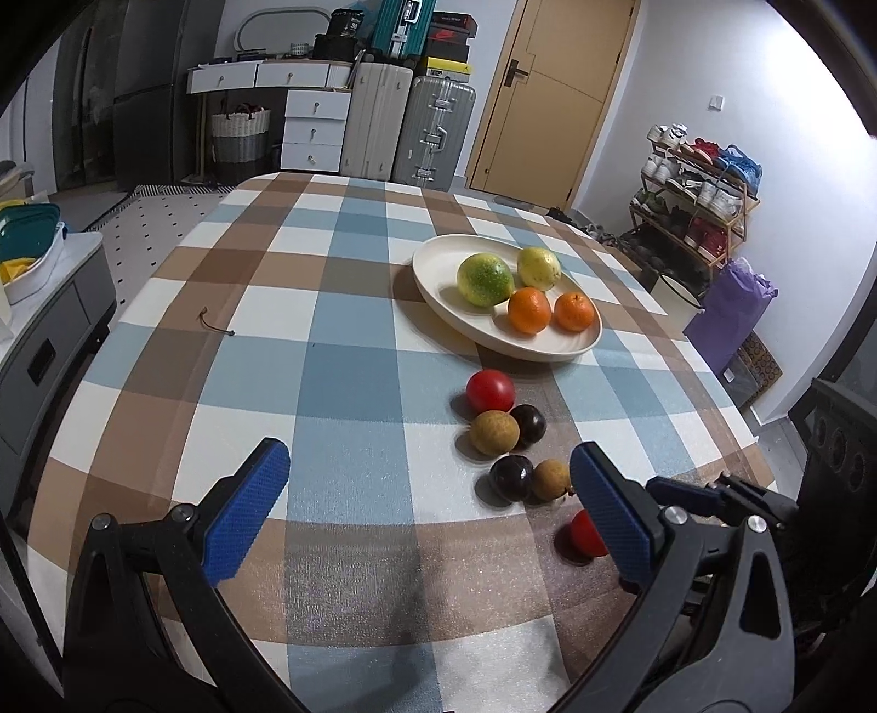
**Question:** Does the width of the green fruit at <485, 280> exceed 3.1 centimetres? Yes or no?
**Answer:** yes

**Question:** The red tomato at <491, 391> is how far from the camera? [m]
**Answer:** 0.207 metres

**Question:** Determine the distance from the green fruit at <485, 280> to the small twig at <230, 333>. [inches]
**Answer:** 8.3 inches

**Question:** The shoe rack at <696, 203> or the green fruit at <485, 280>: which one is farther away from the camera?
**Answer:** the shoe rack

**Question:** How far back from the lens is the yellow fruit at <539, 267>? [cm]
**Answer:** 33.8 centimetres

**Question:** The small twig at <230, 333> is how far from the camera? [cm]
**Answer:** 21.7 centimetres

